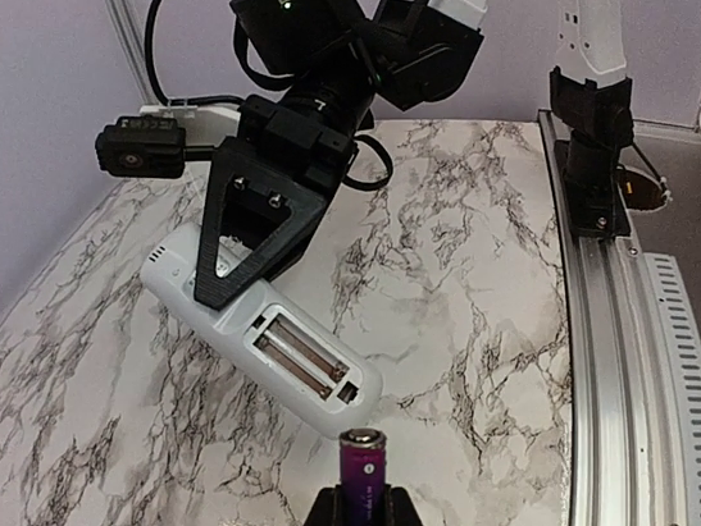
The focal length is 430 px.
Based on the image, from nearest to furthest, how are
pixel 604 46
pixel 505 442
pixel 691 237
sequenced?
pixel 505 442
pixel 604 46
pixel 691 237

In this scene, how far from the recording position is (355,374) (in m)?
0.21

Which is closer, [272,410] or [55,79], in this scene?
[272,410]

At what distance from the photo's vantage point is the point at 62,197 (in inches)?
24.44

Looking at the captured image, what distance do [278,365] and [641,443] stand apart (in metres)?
0.26

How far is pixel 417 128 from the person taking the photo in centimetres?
63.8

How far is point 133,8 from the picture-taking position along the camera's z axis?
67.4 centimetres

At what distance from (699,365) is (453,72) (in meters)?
0.31

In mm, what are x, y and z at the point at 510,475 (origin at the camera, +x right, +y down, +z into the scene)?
(110, 145, 258)

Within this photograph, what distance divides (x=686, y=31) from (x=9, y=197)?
1054mm

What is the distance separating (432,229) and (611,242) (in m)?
0.20

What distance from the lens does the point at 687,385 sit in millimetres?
267

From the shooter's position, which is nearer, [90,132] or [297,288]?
[297,288]

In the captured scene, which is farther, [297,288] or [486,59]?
[486,59]

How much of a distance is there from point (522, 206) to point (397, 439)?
301 mm

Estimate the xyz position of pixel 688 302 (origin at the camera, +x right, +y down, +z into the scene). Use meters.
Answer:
(0.319, 0.034, 0.321)

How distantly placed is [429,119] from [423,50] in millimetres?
454

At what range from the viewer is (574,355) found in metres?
0.32

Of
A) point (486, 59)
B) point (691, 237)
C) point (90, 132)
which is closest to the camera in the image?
point (691, 237)

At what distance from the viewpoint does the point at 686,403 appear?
0.26m

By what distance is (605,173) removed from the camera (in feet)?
1.37

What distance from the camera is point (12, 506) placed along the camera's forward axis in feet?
0.93

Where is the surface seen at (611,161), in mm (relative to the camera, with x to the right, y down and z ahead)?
(286, -114, 408)
